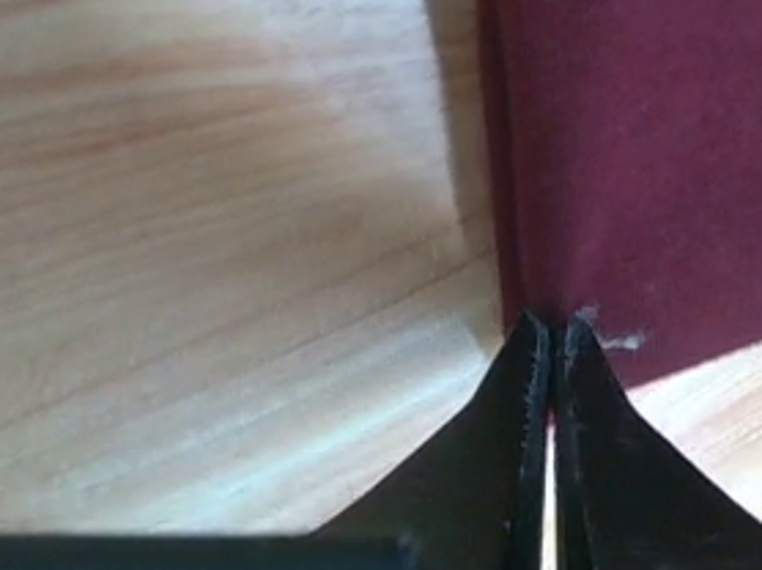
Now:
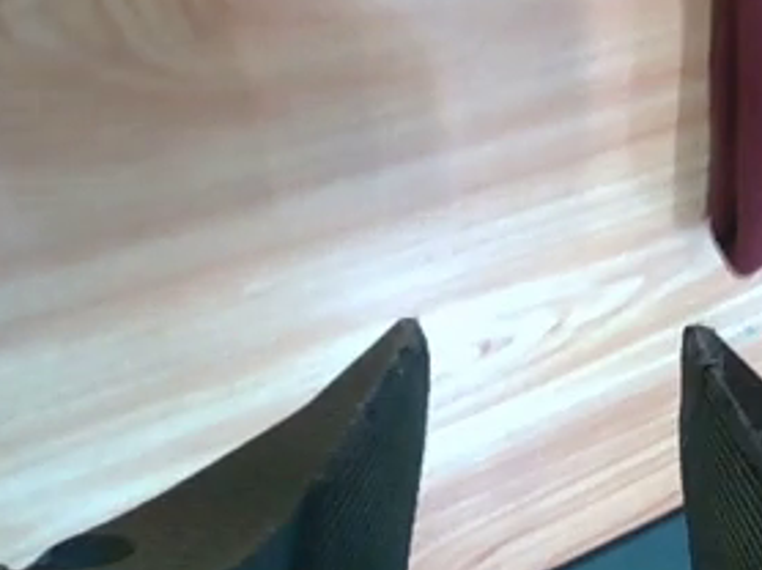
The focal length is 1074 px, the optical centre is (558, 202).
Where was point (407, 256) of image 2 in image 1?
out of view
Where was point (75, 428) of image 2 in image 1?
out of view
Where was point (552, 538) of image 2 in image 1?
out of view
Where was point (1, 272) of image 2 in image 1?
out of view
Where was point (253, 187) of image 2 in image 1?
out of view
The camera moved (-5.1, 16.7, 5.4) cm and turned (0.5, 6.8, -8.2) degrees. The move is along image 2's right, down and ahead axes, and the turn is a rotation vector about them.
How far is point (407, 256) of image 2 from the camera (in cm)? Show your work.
Same point in image 1: out of view, so can't triangulate
Depth by eye ≈ 18.2 cm
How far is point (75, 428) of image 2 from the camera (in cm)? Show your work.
Same point in image 1: out of view, so can't triangulate
Depth by eye ≈ 16.7 cm
